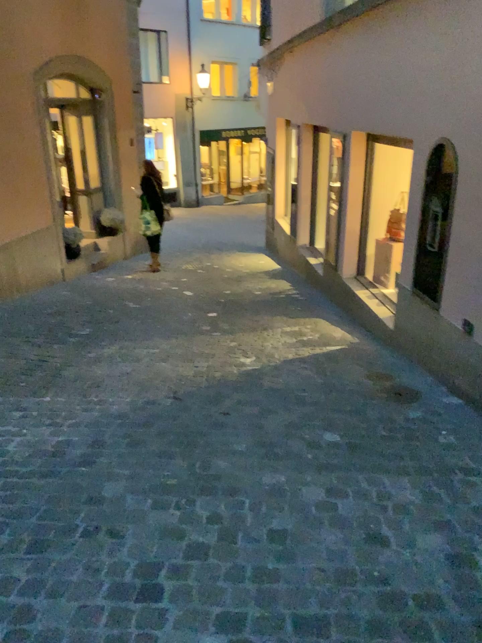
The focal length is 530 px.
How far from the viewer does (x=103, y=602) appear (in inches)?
69.3

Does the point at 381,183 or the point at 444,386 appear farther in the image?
the point at 381,183

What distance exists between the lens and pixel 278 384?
3609mm

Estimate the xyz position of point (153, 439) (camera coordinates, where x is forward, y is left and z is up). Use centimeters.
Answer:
(289, 47, -68)

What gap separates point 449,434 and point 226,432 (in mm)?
1200

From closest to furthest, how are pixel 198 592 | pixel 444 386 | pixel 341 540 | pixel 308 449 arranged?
pixel 198 592 → pixel 341 540 → pixel 308 449 → pixel 444 386

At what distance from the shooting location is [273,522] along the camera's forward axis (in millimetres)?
2145

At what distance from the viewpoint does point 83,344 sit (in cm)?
457

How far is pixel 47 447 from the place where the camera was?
2826 millimetres

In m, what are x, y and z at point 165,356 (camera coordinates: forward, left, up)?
(4.23, 0.59, -0.34)

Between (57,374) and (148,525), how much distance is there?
2.04m

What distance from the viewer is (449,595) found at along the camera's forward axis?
1.74 meters

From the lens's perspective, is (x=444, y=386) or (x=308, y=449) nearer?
(x=308, y=449)

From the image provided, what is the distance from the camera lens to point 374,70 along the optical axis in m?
4.47

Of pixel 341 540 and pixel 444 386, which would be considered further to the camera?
pixel 444 386

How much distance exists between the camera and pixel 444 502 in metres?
2.25

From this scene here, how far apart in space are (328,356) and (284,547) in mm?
2274

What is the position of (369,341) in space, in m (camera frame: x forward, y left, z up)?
(4.47, -1.09, -0.23)

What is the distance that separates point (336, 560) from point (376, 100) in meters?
3.77

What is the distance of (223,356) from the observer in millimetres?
4195

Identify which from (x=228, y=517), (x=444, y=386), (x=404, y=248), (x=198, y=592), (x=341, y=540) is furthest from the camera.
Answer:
(x=404, y=248)

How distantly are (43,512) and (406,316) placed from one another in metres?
2.93

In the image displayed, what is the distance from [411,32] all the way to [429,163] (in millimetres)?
1005
